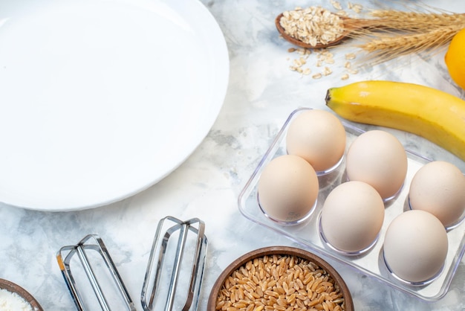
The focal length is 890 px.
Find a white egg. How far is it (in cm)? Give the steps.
Pixel: (352, 216)
Edge pixels: (342, 251), (362, 181)
Span in pixels = sqrt((362 - 342)**2 + (251 - 181)**2) = 73 px
Actual span ~ 5.0 cm
Depth = focal length * actual span / span in pixels = 890 * 5.0 / 73 = 61.0 cm
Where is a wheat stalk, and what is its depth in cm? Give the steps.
Pixel: (407, 43)
Edge pixels: (358, 47), (461, 28)
Span in pixels = sqrt((461 - 358)**2 + (47 - 28)**2) = 105 px
Actual span ~ 8.6 cm
Depth = focal length * actual span / span in pixels = 890 * 8.6 / 105 = 72.9 cm
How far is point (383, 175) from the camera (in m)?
0.634
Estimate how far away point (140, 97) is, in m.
0.726
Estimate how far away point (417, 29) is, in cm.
74.5
